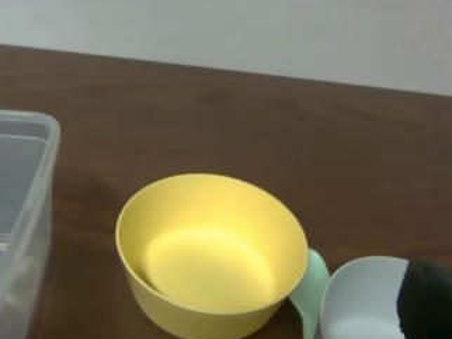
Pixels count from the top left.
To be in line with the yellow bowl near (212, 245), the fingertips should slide 2.6 centimeters to the right.
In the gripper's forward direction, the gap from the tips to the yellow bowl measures 19.6 centimeters.
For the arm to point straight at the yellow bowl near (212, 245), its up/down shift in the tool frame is 14.8 centimeters down.
